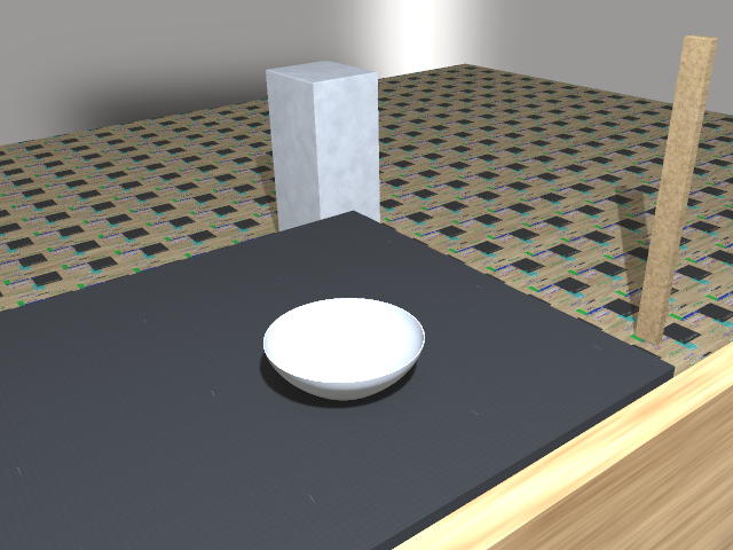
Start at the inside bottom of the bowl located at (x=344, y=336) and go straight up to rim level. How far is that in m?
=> 0.054
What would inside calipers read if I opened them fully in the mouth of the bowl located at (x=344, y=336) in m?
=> 0.201
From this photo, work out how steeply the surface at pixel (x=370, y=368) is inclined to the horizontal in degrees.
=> 0
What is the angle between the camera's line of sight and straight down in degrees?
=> 63
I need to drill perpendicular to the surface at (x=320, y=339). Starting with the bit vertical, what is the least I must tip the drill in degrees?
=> 43
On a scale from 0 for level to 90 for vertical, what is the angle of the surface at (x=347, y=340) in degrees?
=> 39
